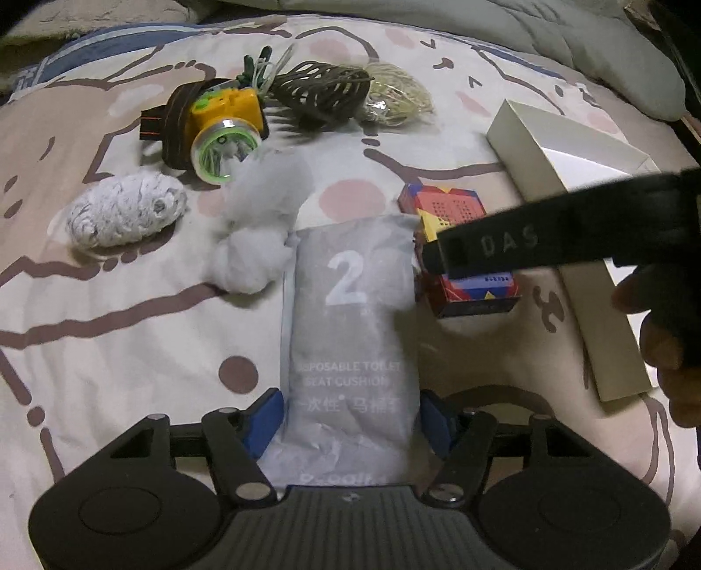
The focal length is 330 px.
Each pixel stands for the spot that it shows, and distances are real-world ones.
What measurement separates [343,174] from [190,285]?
0.426 feet

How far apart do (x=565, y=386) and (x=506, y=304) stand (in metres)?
0.072

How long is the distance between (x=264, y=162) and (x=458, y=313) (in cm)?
13.6

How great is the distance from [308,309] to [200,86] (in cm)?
19.2

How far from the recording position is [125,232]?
0.158 m

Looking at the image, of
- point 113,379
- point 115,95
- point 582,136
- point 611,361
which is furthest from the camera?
point 582,136

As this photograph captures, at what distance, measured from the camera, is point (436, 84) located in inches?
11.33

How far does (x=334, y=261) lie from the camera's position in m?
0.165

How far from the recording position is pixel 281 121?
23.9 cm

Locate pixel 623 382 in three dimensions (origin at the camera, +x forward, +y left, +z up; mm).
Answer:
(161, -185, -42)

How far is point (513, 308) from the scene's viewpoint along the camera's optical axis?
0.649ft

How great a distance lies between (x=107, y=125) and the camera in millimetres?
208

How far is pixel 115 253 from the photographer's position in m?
0.168

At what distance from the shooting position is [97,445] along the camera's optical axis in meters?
0.125

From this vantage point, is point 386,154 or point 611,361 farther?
point 386,154

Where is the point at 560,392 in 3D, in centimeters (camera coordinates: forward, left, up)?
(18.0, -13.8, -4.7)

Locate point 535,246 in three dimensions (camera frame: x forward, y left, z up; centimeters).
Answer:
(7.5, -4.9, 2.0)

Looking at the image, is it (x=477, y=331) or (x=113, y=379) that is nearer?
(x=113, y=379)

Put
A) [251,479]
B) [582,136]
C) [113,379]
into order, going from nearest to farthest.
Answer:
[251,479]
[113,379]
[582,136]

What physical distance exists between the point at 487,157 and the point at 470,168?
0.034 metres

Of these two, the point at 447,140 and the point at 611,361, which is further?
the point at 447,140

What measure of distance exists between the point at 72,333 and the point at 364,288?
17.2 centimetres

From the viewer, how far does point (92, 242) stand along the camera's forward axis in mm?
149
